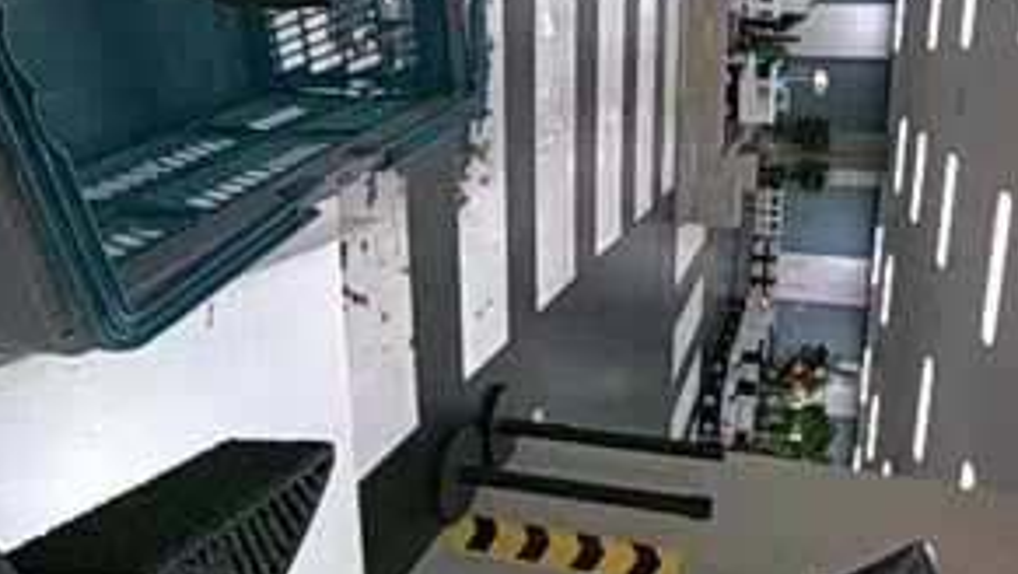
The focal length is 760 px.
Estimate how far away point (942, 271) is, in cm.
823.9
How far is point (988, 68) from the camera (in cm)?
688.2
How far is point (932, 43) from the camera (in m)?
10.091
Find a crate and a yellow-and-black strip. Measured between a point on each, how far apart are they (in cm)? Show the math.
Crate: at (194, 113), depth ≈ 45.0 cm
Yellow-and-black strip: at (561, 551), depth ≈ 252.1 cm
Offset in the image plane ≈ 115.9 cm
Depth offset = 252.1 − 45.0 = 207.1 cm
Straight-line distance = √(offset in the image plane² + depth offset²) = √(115.9² + 207.1²) = 237.3 cm
